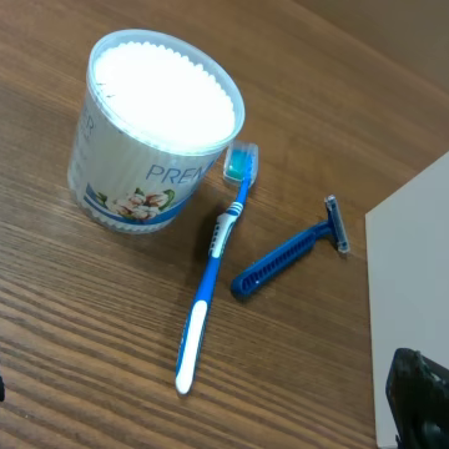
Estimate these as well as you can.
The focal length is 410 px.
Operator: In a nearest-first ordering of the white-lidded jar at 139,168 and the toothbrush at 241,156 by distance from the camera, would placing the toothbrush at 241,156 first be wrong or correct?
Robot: wrong
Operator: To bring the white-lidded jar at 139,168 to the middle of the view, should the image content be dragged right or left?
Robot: right
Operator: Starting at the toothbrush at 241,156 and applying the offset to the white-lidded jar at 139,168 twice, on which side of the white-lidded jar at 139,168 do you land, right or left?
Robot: left
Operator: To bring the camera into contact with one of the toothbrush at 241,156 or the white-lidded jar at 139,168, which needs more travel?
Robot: the toothbrush
